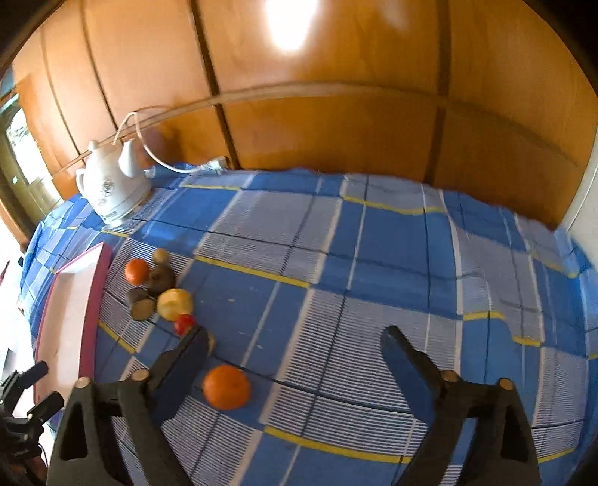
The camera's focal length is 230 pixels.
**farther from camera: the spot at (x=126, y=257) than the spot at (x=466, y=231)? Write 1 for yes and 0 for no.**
1

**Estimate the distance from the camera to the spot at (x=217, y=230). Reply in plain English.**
The range from the camera to the spot at (x=217, y=230) is 325 millimeters.

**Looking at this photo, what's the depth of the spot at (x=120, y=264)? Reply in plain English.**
The camera is separated from the spot at (x=120, y=264) by 307 millimeters.

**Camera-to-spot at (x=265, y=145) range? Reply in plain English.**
The spot at (x=265, y=145) lies at roughly 396 millimeters from the camera.

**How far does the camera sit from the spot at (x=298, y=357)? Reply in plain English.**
Looking through the camera, the spot at (x=298, y=357) is about 203 millimeters away.

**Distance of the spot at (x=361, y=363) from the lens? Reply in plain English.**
Measured from the camera, the spot at (x=361, y=363) is 192 millimeters away.

